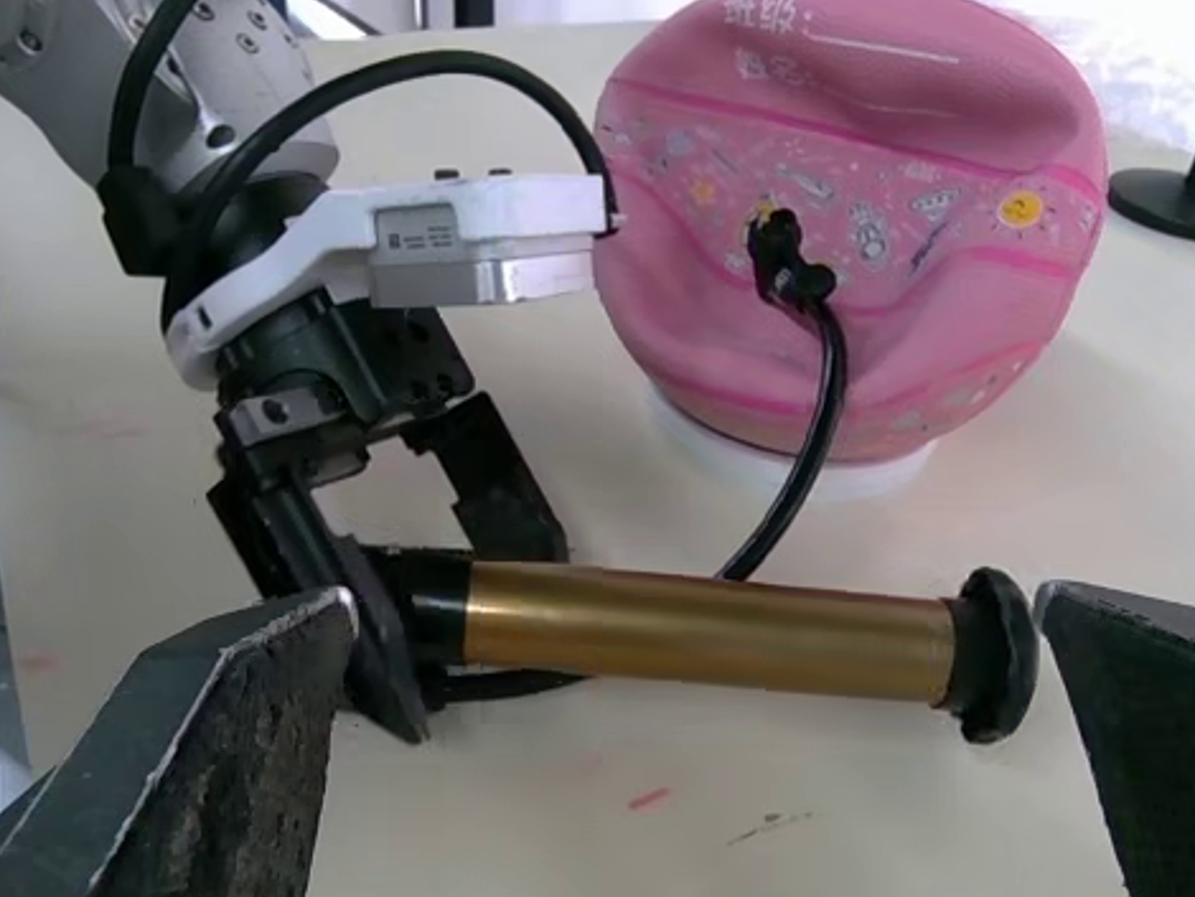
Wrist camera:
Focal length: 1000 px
Operator: teleop here, will the small black fitting at (995, 636) fit between the pads at 4 cm open? Answer in JSON.
Robot: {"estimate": true}
Operator: Sanity check: how long is the small black fitting at (995, 636) really? Give it in cm. Answer in JSON.
Robot: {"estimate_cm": 4.7}
Operator: Now find how far the small black fitting at (995, 636) is from the limp pink printed rubber ball at (926, 135). Give it in cm. Answer in JSON.
Robot: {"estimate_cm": 17.3}
